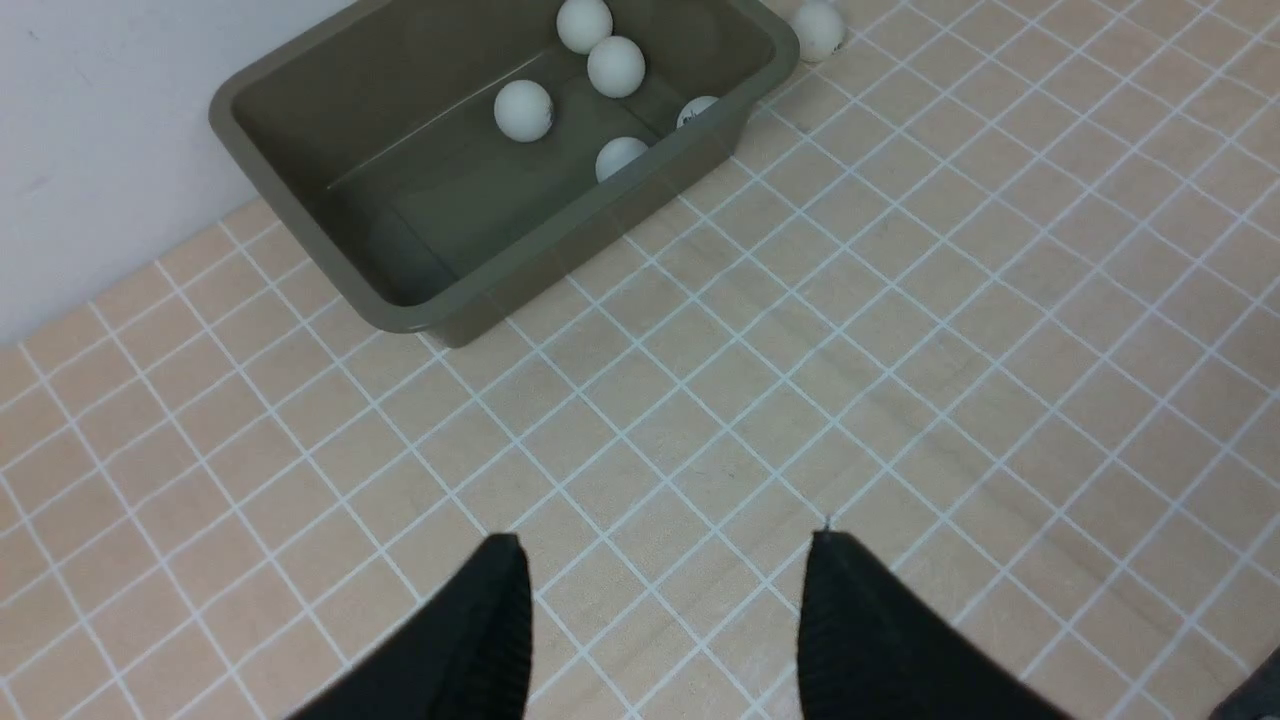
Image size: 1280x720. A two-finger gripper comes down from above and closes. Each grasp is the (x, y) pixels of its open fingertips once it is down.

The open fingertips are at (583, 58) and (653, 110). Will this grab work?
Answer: Yes

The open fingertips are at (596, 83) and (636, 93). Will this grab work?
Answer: No

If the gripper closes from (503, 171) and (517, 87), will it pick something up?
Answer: Yes

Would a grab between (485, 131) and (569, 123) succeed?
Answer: Yes

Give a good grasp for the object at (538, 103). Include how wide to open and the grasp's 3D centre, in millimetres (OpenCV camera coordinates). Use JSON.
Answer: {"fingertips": [[485, 137], [569, 119]], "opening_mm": 59, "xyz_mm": [-80, -167, 622]}

